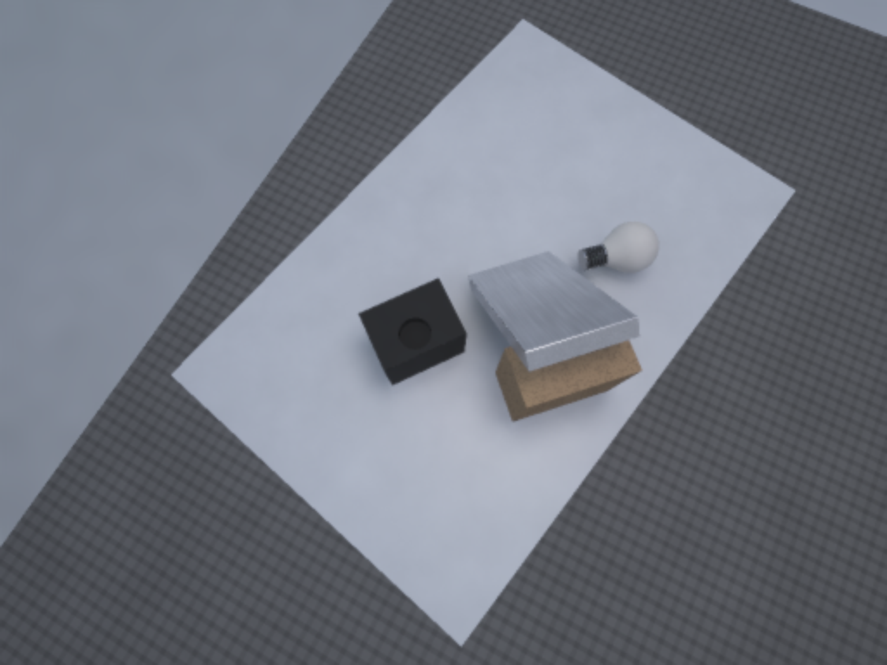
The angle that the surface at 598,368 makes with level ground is 0°.
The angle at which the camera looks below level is 74°.
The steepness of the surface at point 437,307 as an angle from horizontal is 0°.
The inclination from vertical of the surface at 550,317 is 43°.
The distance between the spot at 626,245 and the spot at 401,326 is 26.4 centimeters.
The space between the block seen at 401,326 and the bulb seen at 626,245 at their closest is 16.1 centimeters.
